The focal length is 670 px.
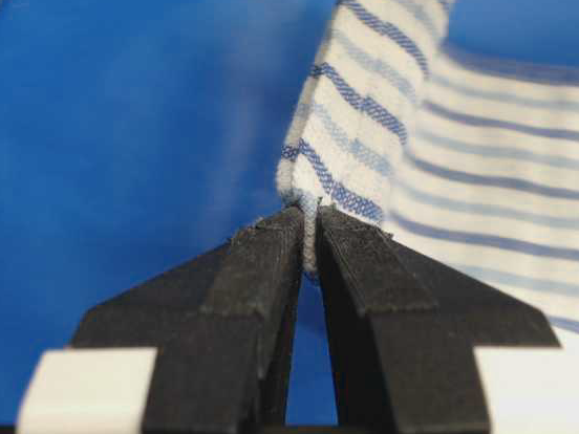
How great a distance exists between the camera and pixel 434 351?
87mm

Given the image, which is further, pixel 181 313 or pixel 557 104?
pixel 557 104

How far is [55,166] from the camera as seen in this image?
0.975 feet

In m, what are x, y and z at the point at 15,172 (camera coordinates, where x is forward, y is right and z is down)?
(0.297, -0.123, -0.020)

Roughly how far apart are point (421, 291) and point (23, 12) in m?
0.301

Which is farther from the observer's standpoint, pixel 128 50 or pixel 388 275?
pixel 128 50

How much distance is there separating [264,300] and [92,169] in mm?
218

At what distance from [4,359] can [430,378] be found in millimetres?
224

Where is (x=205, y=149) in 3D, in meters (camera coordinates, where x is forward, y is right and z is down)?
(0.293, -0.037, -0.030)

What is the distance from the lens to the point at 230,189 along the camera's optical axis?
28.4 cm

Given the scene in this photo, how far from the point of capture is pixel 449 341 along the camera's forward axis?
0.288 feet

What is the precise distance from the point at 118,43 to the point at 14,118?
61mm

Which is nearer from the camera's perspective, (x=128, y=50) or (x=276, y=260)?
(x=276, y=260)

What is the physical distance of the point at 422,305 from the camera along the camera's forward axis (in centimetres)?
9.5

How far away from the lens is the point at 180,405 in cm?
7.6

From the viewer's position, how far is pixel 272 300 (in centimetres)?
10.0

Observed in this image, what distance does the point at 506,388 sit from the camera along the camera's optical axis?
74 millimetres

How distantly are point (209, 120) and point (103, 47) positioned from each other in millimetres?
70

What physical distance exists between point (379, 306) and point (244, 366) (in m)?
0.022

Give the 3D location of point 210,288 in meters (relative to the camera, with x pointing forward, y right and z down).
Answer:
(0.102, -0.012, 0.011)

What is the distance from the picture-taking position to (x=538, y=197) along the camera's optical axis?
256 millimetres
